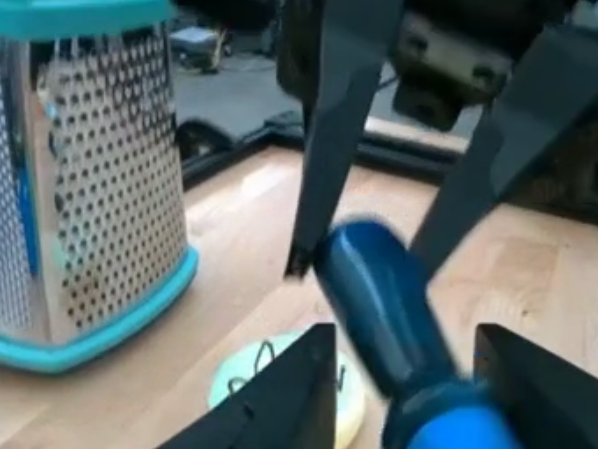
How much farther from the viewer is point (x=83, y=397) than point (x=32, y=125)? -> 0.055 m.
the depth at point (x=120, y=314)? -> 0.353 m.
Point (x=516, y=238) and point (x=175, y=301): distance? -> 0.310 m.
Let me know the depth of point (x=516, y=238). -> 0.514 m.
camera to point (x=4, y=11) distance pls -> 0.248 m.
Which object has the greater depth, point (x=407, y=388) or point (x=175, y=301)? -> Point (x=175, y=301).
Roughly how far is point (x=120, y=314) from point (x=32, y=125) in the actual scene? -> 0.128 m.
